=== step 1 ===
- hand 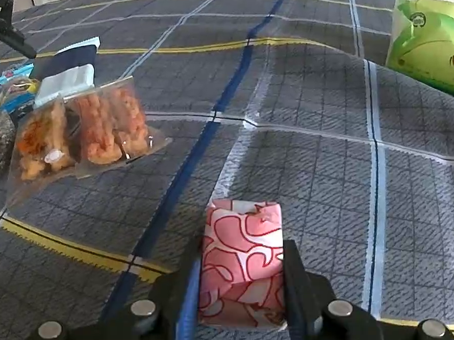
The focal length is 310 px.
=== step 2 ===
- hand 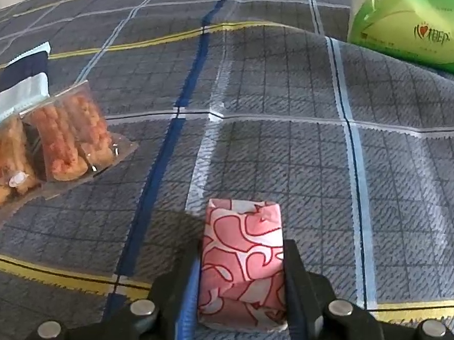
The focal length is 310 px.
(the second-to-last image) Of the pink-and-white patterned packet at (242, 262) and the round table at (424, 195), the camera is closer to the pink-and-white patterned packet.
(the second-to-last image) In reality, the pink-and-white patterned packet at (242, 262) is 28 millimetres wide.
